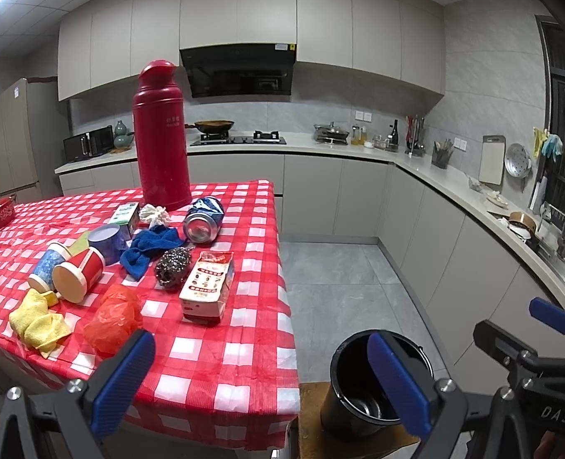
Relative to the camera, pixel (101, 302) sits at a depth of 243 millimetres.
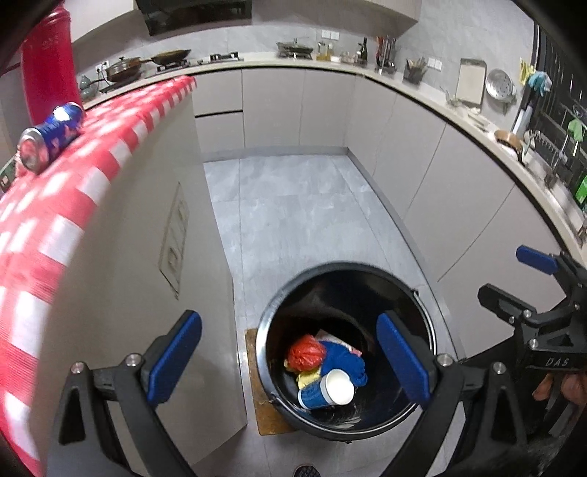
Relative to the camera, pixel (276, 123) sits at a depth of 1494 millimetres.
